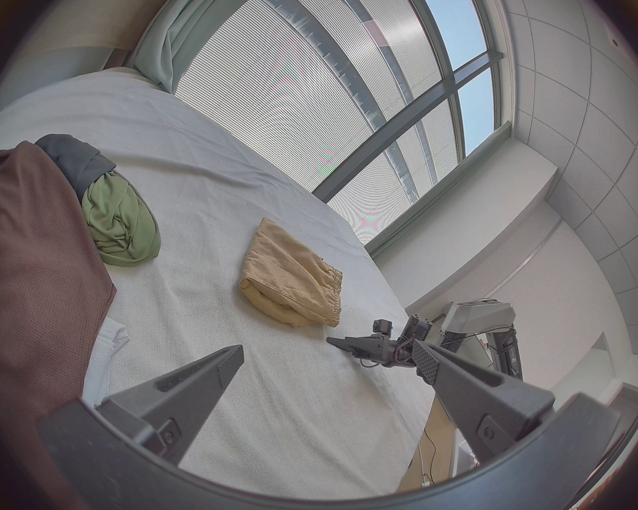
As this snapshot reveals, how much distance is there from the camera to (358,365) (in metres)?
0.376

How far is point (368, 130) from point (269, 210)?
48.24 inches

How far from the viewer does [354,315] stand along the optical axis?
527 mm

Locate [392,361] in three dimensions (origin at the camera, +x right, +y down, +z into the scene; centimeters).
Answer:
(14.7, 21.5, 31.8)

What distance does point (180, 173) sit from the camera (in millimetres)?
323

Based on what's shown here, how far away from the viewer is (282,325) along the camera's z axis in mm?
305

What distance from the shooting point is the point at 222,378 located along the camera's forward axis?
6.8 cm

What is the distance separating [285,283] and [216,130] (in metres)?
0.849

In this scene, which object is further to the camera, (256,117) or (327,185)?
(327,185)

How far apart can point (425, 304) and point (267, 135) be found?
8.369ft

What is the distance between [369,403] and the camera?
1.009 feet

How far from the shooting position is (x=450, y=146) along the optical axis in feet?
5.089

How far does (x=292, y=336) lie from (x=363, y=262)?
2.782ft

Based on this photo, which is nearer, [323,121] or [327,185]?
[323,121]

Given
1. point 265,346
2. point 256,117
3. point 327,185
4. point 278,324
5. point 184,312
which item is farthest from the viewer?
point 327,185

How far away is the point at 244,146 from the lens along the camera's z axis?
85.0cm

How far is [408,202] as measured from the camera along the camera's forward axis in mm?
1930

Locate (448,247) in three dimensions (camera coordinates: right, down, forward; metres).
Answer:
(1.437, -0.083, 1.751)

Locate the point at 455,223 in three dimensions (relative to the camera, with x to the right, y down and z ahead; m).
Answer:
(1.548, -0.361, 1.737)

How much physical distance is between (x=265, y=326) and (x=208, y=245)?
16.7 cm

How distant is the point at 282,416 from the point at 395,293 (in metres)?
2.044

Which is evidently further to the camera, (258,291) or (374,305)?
(374,305)

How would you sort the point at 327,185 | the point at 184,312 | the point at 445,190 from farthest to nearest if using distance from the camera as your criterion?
the point at 445,190 > the point at 327,185 > the point at 184,312
